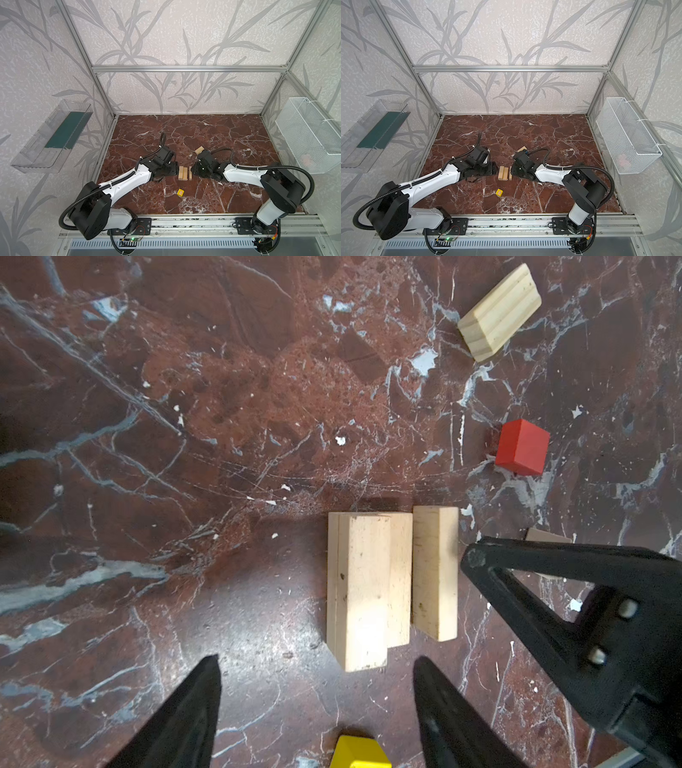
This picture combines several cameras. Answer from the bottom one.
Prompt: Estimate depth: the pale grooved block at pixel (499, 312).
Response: 19.7 cm

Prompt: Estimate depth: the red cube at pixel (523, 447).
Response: 21.1 cm

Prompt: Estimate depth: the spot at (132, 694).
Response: 13.3 cm

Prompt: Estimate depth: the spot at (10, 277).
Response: 10.8 cm

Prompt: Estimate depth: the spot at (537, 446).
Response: 21.7 cm

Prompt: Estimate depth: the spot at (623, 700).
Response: 11.9 cm

